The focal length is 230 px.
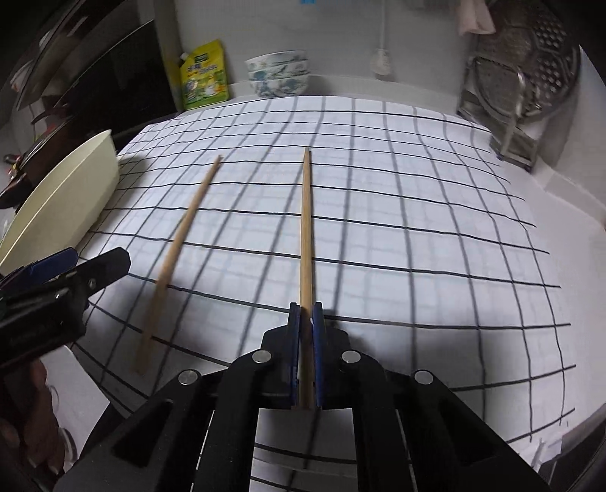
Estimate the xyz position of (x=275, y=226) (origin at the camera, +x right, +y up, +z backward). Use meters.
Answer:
(-0.021, 0.023, -0.172)

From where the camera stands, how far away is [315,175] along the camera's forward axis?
8.26 inches

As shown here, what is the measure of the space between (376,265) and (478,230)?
4.19 inches

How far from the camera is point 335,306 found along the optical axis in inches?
5.19

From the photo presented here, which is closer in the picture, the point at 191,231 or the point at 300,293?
the point at 300,293

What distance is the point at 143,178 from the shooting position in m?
0.249

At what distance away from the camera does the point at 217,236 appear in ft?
0.561

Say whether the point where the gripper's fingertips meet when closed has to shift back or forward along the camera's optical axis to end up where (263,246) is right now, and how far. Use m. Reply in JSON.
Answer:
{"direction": "forward", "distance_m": 0.033}

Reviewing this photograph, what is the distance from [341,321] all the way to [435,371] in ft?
0.205

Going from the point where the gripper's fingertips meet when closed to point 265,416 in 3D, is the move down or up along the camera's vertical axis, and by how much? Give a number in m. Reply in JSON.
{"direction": "down", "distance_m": 0.042}

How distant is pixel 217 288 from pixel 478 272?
7.25 inches

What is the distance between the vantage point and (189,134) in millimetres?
316

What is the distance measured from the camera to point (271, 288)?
14.1 cm

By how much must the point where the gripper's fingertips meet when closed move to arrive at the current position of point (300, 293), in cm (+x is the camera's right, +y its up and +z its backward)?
(-0.3, 1.6, -0.8)

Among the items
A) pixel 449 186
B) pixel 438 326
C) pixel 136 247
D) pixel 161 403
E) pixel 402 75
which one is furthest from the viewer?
pixel 402 75

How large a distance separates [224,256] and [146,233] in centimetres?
9.6

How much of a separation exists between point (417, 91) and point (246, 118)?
0.369m

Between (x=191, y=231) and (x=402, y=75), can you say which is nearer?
(x=191, y=231)

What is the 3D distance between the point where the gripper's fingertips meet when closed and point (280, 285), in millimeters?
28

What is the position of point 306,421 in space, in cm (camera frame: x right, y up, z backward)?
(0.1, -7.9, -9.3)

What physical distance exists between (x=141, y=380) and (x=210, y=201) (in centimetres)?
15.9

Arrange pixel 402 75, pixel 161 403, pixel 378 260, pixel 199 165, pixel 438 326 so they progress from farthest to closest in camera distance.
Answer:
pixel 402 75 > pixel 199 165 > pixel 378 260 > pixel 438 326 > pixel 161 403

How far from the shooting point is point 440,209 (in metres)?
0.174

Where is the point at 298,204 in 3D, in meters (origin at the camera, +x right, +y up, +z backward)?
(-0.005, 0.044, -0.186)

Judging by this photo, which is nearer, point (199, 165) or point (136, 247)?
point (136, 247)

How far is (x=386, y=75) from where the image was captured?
36.0cm

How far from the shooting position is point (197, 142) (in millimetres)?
289
